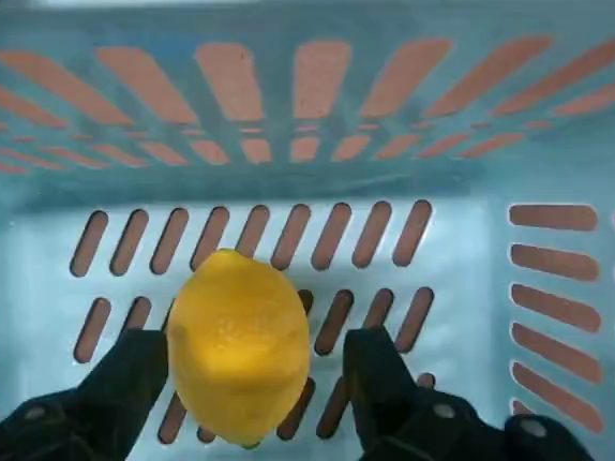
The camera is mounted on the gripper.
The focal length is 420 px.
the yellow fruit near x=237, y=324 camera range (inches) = 6.1
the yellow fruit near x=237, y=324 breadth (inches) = 2.4
